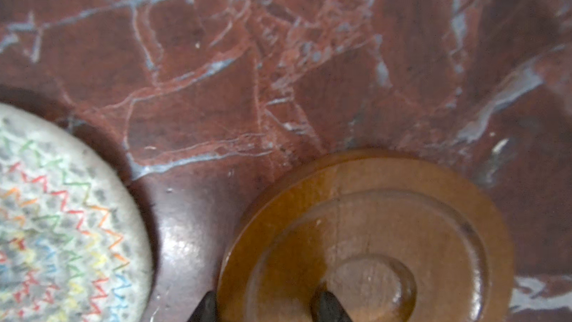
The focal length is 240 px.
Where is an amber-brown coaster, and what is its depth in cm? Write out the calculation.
Location: (372, 226)
Endpoints: (224, 263), (512, 263)
Apparent size = 512 − 224 = 288 px
Real size ≈ 10.4 cm
Distance from the camera = focal length × real size ÷ apparent size = 240 × 10.4 ÷ 288 = 8.7 cm
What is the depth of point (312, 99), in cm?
7.9
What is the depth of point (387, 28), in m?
0.07
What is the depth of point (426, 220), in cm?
8.2
